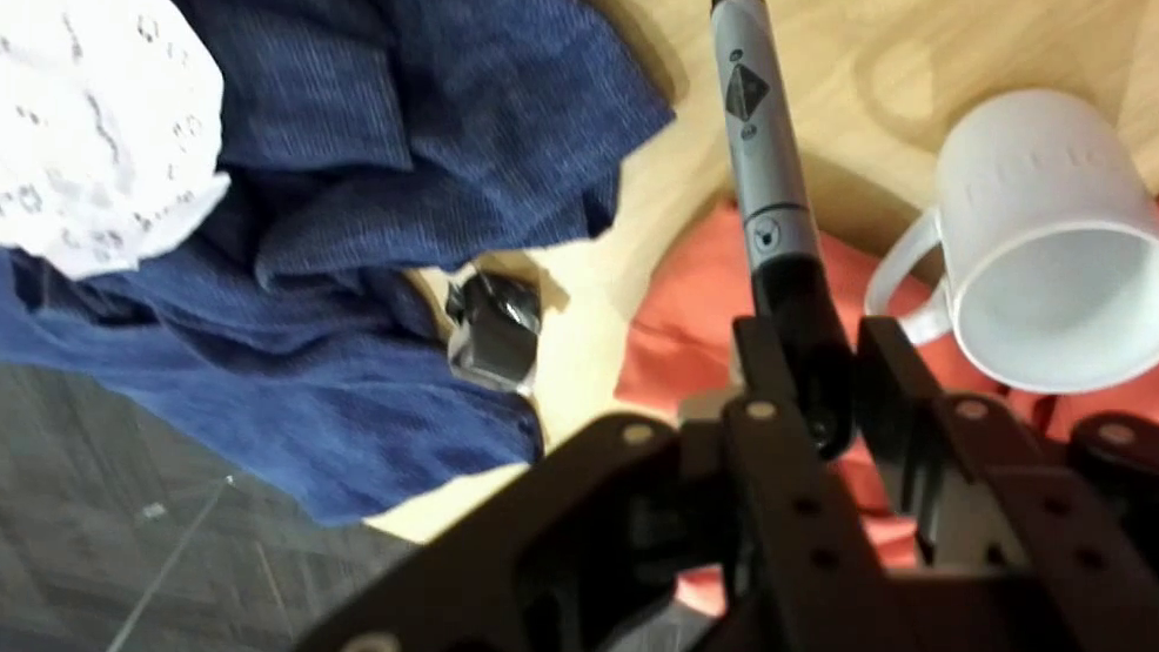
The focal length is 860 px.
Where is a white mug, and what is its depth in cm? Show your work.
Location: (1037, 170)
Edges: (992, 378), (1118, 137)
Span in pixels = sqrt((1118 - 992)^2 + (378 - 137)^2) = 272 px
True span ≈ 11.5 cm
Distance from the camera = focal length * true span / span in pixels = 860 * 11.5 / 272 = 36.4 cm
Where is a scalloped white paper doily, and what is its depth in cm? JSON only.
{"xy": [52, 76], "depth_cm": 40.2}
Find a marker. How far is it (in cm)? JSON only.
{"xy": [764, 114], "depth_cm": 21.5}
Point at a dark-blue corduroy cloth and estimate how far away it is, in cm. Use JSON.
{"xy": [310, 102], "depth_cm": 43.8}
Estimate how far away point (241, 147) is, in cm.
45.0
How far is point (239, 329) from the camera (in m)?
0.515
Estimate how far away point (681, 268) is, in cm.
47.8
